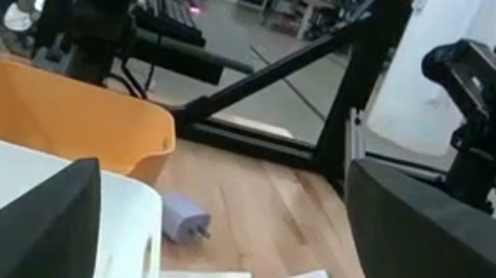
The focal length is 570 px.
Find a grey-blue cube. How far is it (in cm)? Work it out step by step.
Location: (185, 223)
Opposite edges: (186, 197), (186, 242)
Size in pixels = 242 - 197 = 45 px
Physical size ~ 4.3 cm
Depth = focal length * physical size / size in pixels = 570 * 4.3 / 45 = 54.5 cm
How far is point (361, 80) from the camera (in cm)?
77.5
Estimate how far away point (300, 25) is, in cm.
438.8
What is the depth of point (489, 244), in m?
0.07
